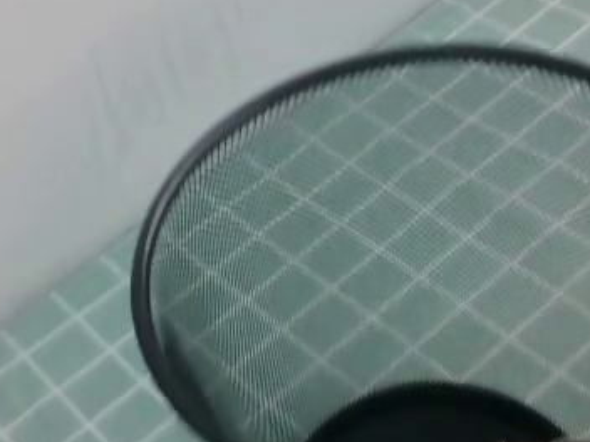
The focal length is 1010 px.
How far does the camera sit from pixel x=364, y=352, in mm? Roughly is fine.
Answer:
643 mm.
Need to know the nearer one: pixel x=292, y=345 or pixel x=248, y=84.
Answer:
Pixel x=292, y=345.
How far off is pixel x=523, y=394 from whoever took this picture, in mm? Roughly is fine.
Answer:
607 mm.
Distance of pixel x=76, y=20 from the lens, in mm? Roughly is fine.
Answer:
665 mm.
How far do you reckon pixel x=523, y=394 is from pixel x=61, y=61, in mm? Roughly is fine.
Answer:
364 mm.
